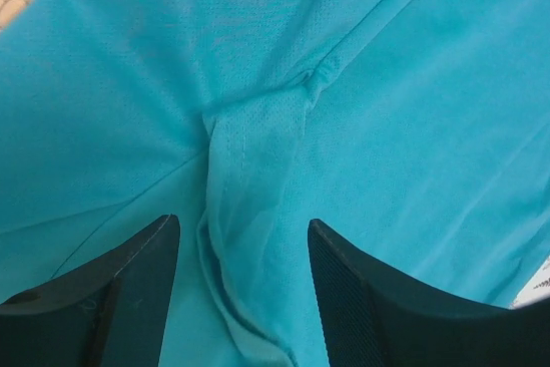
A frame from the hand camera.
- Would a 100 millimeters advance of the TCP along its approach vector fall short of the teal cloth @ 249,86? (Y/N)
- N.
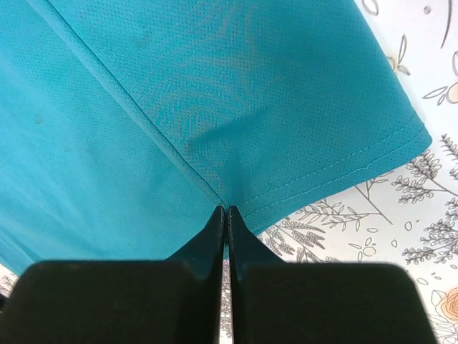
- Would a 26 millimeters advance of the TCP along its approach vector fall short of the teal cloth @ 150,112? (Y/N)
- Y.
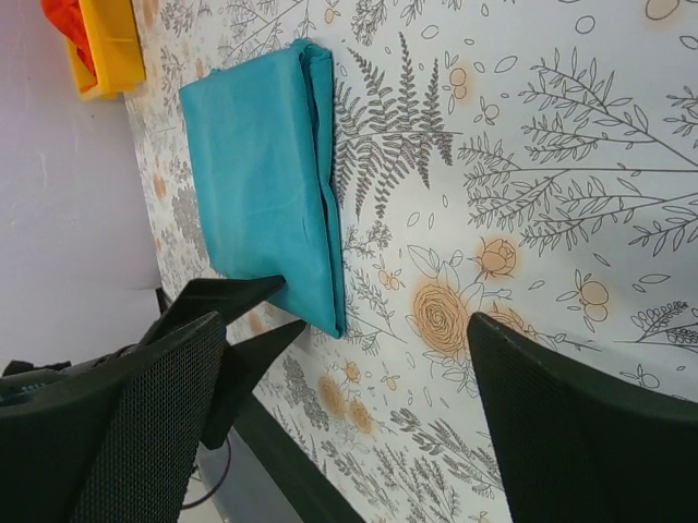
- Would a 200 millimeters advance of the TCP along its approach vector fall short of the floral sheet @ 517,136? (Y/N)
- N.
